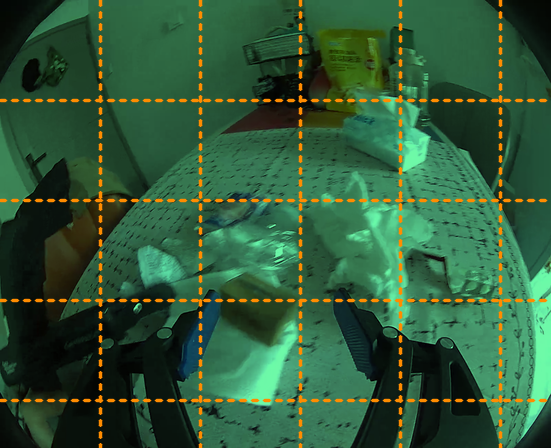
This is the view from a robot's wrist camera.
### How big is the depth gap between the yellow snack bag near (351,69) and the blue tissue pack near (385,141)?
around 16.1 cm

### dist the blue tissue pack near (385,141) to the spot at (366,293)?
around 25.4 cm

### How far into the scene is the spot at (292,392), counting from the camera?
around 12.5 cm

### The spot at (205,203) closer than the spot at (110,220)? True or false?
true

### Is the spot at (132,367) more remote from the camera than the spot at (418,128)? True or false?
false

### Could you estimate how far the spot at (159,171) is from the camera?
around 138.8 cm

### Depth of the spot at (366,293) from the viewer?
around 17.1 cm

